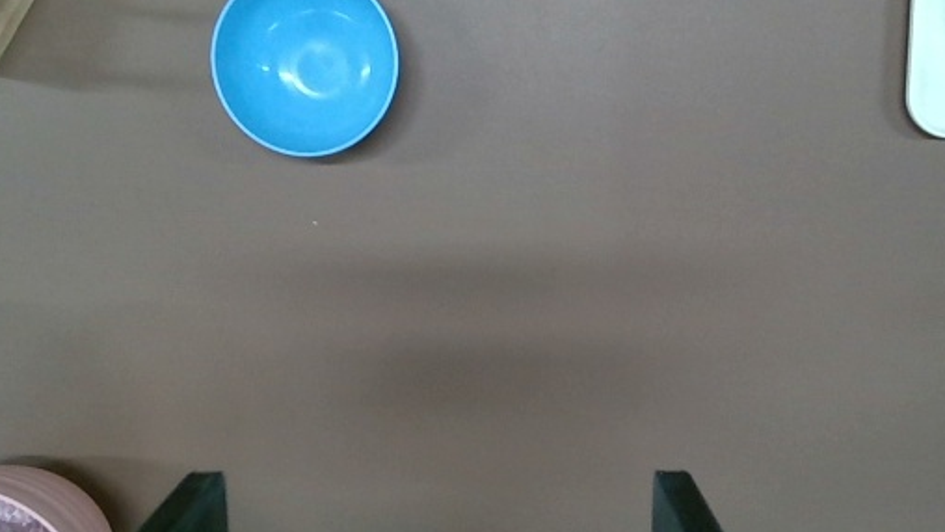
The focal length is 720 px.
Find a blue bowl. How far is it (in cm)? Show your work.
Location: (306, 53)
Opposite edges: (212, 61), (397, 61)
Size in pixels = 397 − 212 = 185 px
Actual size ≈ 13.3 cm
Distance from the camera = focal length × actual size ÷ size in pixels = 720 × 13.3 ÷ 185 = 51.8 cm
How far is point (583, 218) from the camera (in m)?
0.575
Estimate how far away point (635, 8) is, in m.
0.550
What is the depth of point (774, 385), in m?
0.588
